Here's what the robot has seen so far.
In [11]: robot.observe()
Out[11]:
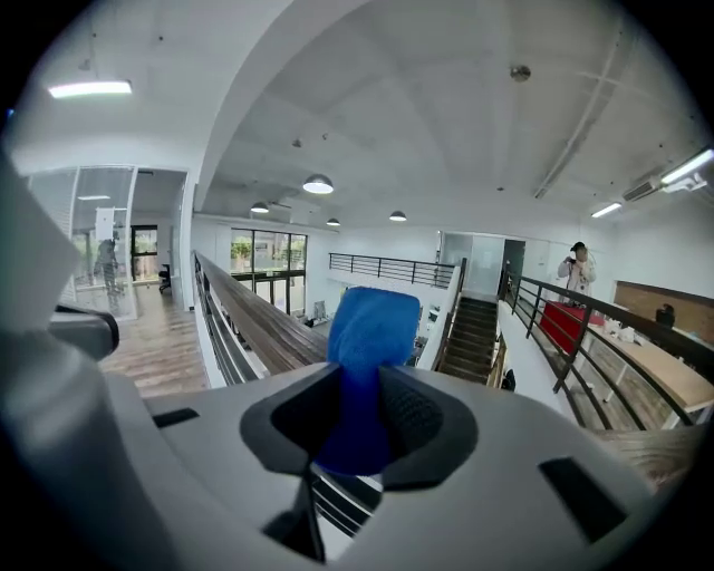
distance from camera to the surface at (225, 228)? about 4.99 meters
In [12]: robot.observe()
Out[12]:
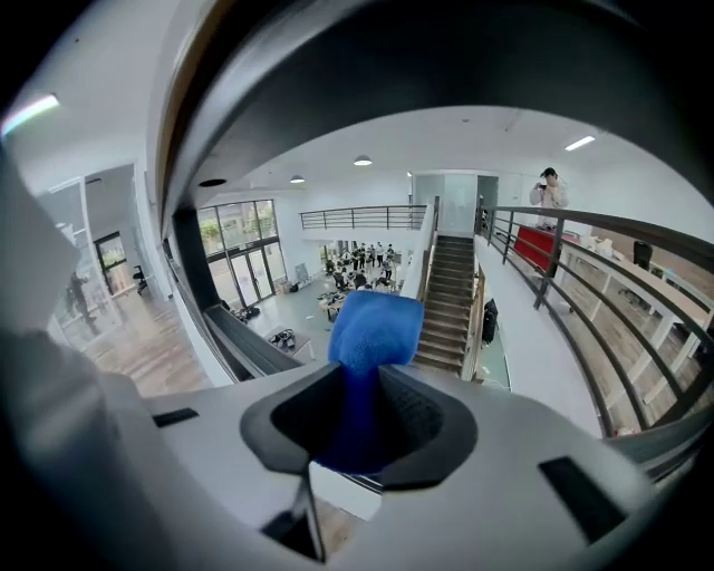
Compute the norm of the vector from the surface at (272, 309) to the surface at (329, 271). about 4.09 meters
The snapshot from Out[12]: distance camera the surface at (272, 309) about 6.59 meters
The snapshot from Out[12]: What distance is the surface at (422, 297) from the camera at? about 4.15 meters
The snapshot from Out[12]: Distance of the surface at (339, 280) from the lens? about 7.15 meters
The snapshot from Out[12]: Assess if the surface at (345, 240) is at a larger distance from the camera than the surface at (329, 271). no
